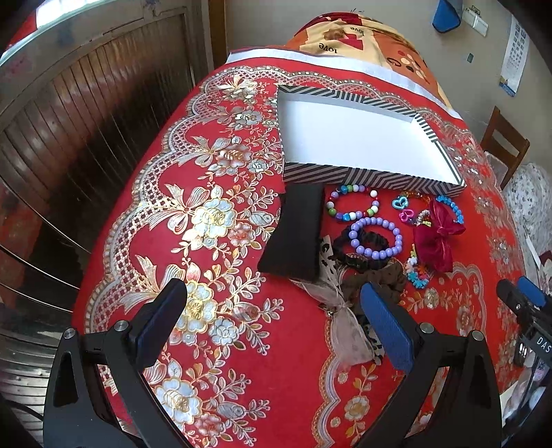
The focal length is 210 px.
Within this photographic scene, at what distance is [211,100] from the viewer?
37.0cm

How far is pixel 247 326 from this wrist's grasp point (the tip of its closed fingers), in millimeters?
84

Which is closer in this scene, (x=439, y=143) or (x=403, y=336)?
(x=403, y=336)

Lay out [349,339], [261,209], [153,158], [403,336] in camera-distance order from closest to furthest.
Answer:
1. [403,336]
2. [349,339]
3. [261,209]
4. [153,158]

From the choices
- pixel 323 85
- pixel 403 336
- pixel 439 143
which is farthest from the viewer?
pixel 323 85

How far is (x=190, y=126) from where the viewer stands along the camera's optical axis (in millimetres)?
323

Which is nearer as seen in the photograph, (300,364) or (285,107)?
(300,364)

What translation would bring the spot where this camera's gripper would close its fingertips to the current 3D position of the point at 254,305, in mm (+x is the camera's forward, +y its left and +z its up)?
(63, 18, -42)

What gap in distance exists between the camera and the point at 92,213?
0.984ft

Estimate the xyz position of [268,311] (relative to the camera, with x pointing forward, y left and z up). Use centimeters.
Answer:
(19.3, 0.5, -8.2)

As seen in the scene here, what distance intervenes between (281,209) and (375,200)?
0.134 m

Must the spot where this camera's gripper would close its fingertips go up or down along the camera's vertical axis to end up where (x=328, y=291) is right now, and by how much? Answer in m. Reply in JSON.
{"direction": "down", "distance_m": 0.024}

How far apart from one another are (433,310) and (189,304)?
28.2cm

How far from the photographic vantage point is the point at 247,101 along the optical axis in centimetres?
36.7

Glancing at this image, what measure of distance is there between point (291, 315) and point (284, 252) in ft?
0.203

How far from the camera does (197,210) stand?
0.241 metres

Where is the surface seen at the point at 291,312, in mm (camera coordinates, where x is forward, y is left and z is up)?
(193, -17, -83)

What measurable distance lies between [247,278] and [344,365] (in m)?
0.132

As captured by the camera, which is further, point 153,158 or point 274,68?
point 274,68

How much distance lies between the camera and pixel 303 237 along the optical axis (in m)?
0.194

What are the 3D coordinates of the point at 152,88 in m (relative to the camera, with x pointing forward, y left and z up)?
(0.393, 0.308, 0.352)

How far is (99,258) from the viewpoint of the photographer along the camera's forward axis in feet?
0.662

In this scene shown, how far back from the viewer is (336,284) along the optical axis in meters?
0.185

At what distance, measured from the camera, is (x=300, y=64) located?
39.9 centimetres

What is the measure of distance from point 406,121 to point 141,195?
54.5 centimetres

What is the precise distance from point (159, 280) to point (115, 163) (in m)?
0.321

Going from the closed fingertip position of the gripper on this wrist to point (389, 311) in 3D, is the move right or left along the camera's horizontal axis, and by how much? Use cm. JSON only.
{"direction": "right", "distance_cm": 5.2}
